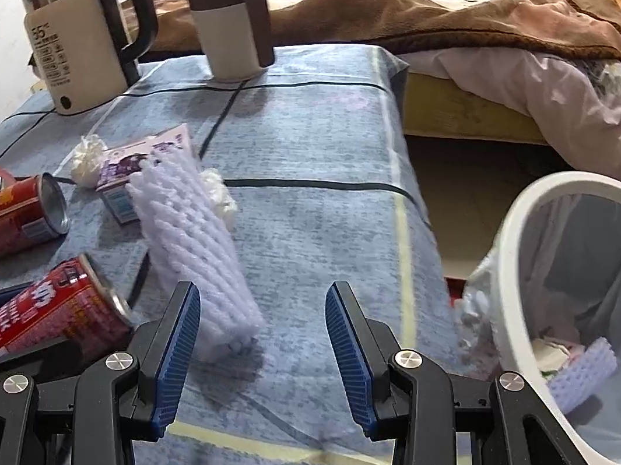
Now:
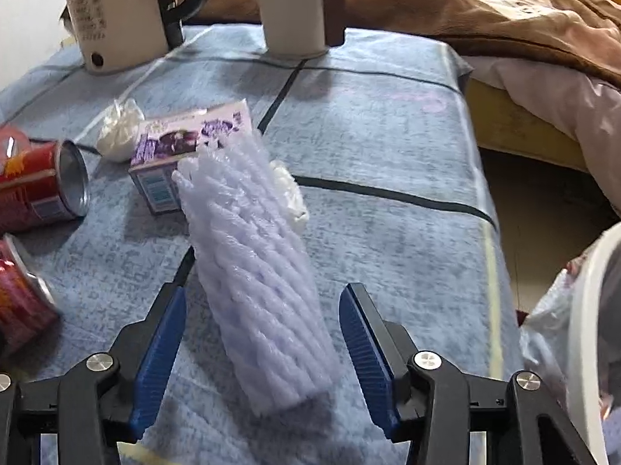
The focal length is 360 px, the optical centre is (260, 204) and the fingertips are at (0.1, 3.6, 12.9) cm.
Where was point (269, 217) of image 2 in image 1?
[195, 207]
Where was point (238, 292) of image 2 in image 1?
[176, 262]
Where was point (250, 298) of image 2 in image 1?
[184, 266]
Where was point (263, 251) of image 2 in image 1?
[191, 231]
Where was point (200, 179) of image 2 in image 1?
[144, 186]
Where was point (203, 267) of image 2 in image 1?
[153, 251]
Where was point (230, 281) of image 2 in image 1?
[170, 256]
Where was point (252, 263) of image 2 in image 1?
[183, 240]
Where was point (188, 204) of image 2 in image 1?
[138, 206]
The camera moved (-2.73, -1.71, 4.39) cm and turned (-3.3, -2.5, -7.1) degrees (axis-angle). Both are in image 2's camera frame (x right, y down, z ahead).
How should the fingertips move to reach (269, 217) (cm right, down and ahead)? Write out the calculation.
Same point in image 1: (195, 207)
Lens distortion: small
Corrected for the turn = (195, 207) rotated by (3.3, 2.5, 7.1) degrees = (212, 179)
Parallax in x = 212 - 269 = -57 px
Pixels from centre = 212 - 260 = -48 px
Depth = (focal length * move right - pixels from centre * move ahead) / parallax = (360 * (-2.73) - (-48) * 4.39) / (-57) = (-982.8 - (-210.72)) / (-57) = -772.08 / (-57) = 13.5 cm
Right of the camera = (x - centre x) * depth / focal length = (269 - 260) * 13.5 / 360 = 0.3 cm
Down from the camera = (y - centre y) * depth / focal length = (217 - 204) * 13.5 / 360 = 0.5 cm
Offset = (right, down, depth) - fingertips = (0.3, 0.5, 13.5) - (0.1, 3.6, 12.9) = (0.2, -3.1, 0.6) cm
Would the fingertips close on that exact spot? no
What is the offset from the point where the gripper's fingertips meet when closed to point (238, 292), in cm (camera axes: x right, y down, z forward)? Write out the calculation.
Same point in image 1: (176, 262)
Lens distortion: small
Corrected for the turn = (176, 262) rotated by (3.3, 2.5, 7.1) degrees = (188, 231)
Parallax in y = 231 - 292 = -61 px
Pixels from centre = 231 - 204 = 27 px
Depth = (focal length * move down - pixels from centre * move ahead) / parallax = (360 * (-1.71) - 27 * 4.39) / (-61) = (-615.6 - 118.53) / (-61) = -734.13 / (-61) = 12.0 cm
Right of the camera = (x - centre x) * depth / focal length = (238 - 260) * 12.0 / 360 = -0.7 cm
Down from the camera = (y - centre y) * depth / focal length = (292 - 204) * 12.0 / 360 = 2.9 cm
Offset = (right, down, depth) - fingertips = (-0.7, 2.9, 12.0) - (0.1, 3.6, 12.9) = (-0.8, -0.7, -0.9) cm
Would the fingertips close on that exact spot? yes
